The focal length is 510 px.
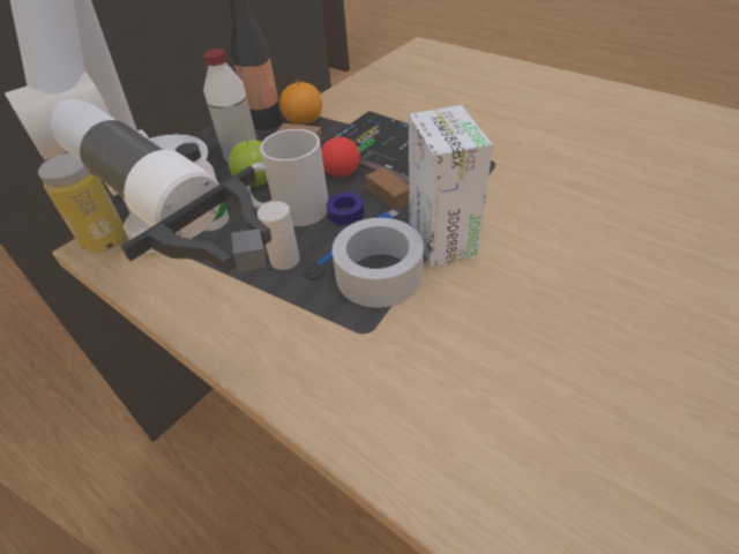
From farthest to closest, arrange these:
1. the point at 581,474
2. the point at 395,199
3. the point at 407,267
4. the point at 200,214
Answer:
1. the point at 395,199
2. the point at 407,267
3. the point at 581,474
4. the point at 200,214

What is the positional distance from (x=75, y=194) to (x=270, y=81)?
1.264 feet

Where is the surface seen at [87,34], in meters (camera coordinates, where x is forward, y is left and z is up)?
(0.479, 0.264, 0.228)

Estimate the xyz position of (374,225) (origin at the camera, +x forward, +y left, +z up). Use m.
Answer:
(0.639, -0.006, 0.064)

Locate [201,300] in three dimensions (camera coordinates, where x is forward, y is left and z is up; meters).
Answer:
(0.634, 0.208, -0.029)

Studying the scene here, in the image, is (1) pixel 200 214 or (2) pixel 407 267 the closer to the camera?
(1) pixel 200 214

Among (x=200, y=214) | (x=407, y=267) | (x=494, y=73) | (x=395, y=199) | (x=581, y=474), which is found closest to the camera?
(x=200, y=214)

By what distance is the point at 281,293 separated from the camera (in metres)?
0.633

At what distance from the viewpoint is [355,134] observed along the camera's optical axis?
862 millimetres

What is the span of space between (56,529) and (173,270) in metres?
0.584

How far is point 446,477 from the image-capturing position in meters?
0.461

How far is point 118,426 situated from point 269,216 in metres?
1.254

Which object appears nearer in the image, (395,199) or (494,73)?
(395,199)

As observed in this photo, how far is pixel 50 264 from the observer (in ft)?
3.414

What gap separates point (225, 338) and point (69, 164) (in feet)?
0.988

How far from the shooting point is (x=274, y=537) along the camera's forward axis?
51.19 inches

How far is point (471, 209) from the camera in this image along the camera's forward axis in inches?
23.54

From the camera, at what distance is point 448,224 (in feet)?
1.988

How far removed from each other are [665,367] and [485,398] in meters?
0.191

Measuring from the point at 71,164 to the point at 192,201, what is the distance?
0.353 metres

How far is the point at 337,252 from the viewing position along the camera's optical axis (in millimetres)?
608

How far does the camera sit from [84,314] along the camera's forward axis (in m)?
1.150

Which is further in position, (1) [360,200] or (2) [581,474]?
(1) [360,200]
